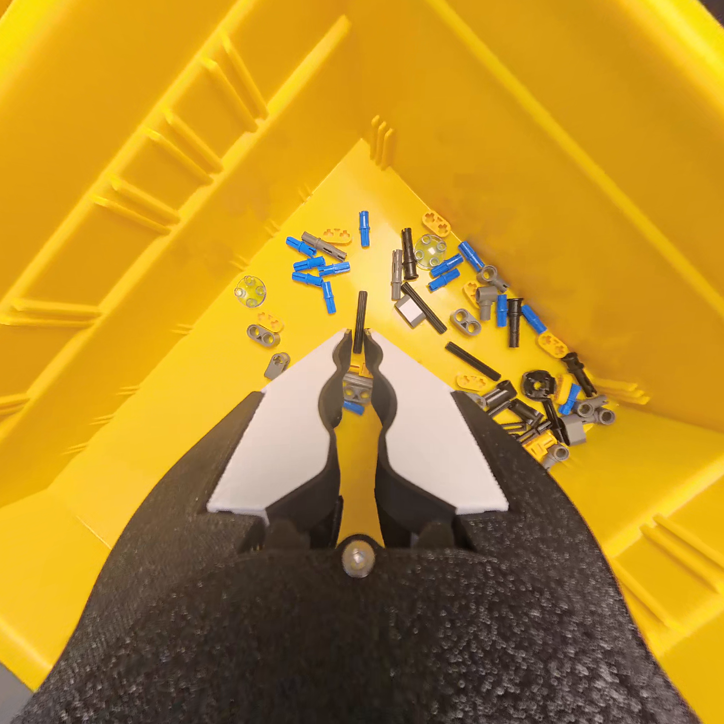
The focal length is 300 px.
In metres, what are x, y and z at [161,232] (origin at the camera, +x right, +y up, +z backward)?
(-0.070, 0.045, -0.106)

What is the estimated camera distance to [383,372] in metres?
0.104

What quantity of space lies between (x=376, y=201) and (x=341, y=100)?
0.041 meters

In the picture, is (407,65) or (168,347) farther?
(168,347)

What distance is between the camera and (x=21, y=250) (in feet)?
0.265

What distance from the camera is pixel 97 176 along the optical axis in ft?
0.264

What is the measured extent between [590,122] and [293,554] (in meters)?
0.106

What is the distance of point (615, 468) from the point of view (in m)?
0.129

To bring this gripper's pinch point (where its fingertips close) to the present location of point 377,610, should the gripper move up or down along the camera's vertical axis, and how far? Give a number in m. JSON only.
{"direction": "down", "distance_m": 0.052}

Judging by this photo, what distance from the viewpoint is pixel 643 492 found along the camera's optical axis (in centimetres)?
11.5

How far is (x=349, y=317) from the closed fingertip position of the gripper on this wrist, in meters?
0.011

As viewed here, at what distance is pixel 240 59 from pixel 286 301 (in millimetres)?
90

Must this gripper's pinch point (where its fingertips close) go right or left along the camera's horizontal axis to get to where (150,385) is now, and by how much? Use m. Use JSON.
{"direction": "left", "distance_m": 0.116}

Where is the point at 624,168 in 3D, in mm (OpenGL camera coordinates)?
(59, 43, -68)

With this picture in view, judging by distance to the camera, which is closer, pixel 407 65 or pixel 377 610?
pixel 377 610

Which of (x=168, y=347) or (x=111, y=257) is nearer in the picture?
(x=111, y=257)

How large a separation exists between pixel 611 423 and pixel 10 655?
29.0 cm

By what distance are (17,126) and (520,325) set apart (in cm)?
17.6

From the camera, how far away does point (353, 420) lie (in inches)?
6.29

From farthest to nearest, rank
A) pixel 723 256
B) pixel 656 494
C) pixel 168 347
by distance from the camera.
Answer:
pixel 168 347
pixel 656 494
pixel 723 256

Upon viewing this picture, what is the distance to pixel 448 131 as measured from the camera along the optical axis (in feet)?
0.327

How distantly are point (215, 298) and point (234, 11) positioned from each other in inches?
4.22

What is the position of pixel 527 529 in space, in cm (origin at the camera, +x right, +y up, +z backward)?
(3.2, -3.3, -6.0)

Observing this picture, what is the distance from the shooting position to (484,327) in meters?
0.151

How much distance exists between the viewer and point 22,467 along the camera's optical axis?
0.145 meters

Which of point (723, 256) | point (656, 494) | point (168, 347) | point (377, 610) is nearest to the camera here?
point (377, 610)

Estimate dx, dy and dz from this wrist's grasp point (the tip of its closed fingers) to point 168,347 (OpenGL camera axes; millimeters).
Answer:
(-101, -7, -7)
